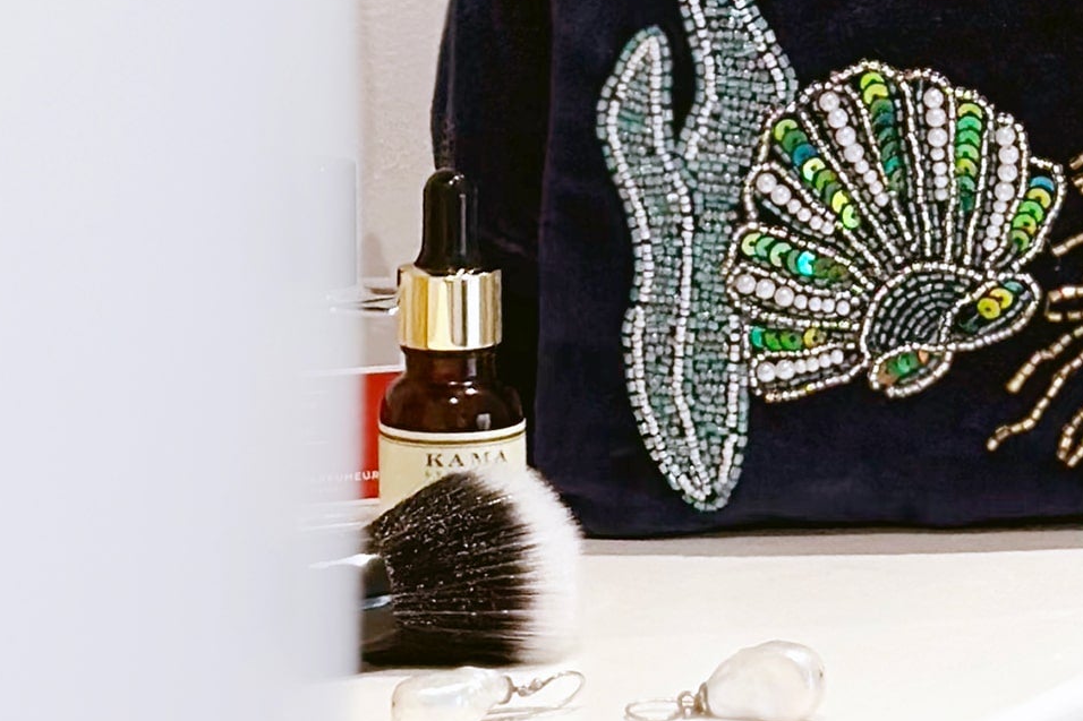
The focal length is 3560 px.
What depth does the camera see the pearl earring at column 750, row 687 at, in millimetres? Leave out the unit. 592
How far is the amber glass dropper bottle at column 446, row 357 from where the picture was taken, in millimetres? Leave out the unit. 664
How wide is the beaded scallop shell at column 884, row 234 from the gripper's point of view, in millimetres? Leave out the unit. 61
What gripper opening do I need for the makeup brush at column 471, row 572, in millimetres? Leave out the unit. 34
